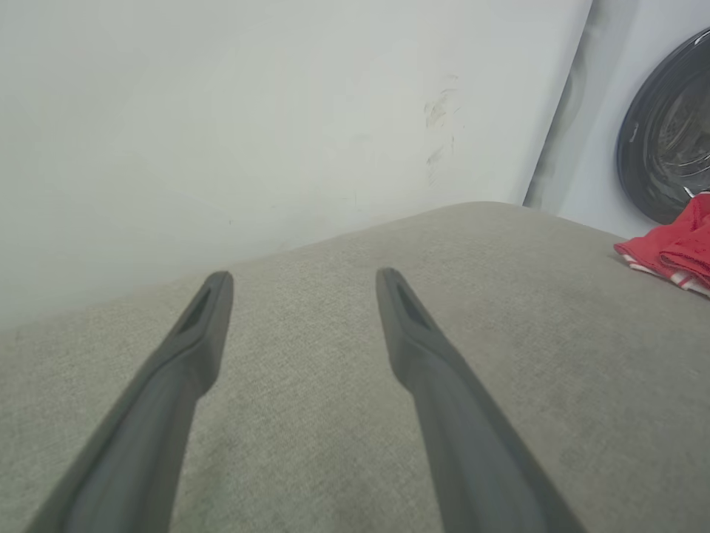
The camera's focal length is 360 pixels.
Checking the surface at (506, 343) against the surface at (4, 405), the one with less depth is the surface at (4, 405).
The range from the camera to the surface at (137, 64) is 13 inches.
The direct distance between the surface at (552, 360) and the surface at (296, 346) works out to 6 inches.
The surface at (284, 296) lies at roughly 11 inches from the camera.
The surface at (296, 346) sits 9 inches from the camera.
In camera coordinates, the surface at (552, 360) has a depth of 9 inches.
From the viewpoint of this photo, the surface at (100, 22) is 12 inches away.
